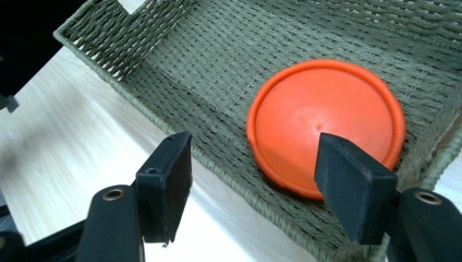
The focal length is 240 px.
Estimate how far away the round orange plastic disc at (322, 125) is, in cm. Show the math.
Actual size ≈ 14.7 cm
Endpoints: (254, 155), (393, 95)
Apparent size = √((393 - 254)² + (155 - 95)²) = 151 px
Distance = focal length × actual size / apparent size = 240 × 14.7 / 151 = 23.4 cm
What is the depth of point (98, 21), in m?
0.31
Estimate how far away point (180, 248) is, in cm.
25.9
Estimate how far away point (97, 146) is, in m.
0.36
